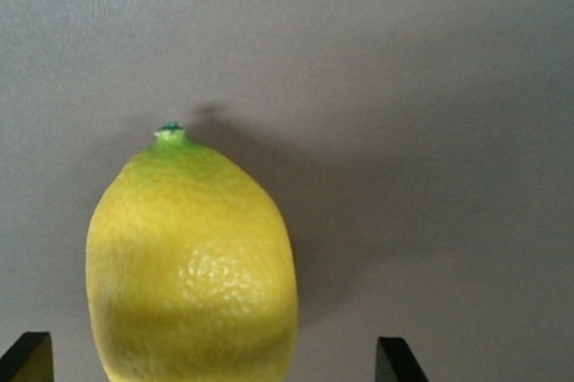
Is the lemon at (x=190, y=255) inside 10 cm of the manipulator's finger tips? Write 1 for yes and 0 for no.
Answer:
1
